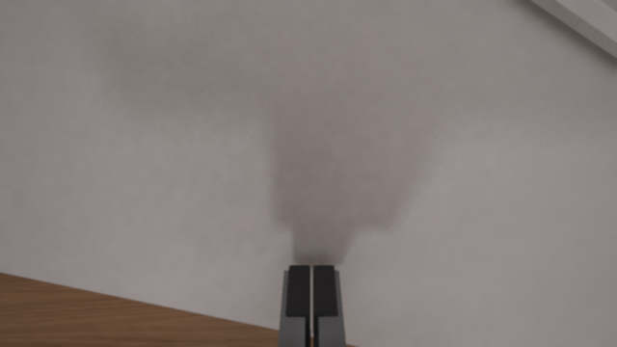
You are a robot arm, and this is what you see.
nearer to lens (the spot at x=17, y=343 / the spot at x=127, y=73) = the spot at x=127, y=73
depth difference (the spot at x=44, y=144 farther than the spot at x=218, y=5) = 2.4 cm
dist the spot at x=311, y=81 to the spot at x=109, y=248 = 11.2 cm
closest between the spot at x=311, y=81 and the spot at x=109, y=248 = the spot at x=311, y=81
d(the spot at x=127, y=73, the spot at x=17, y=343) = 18.6 cm
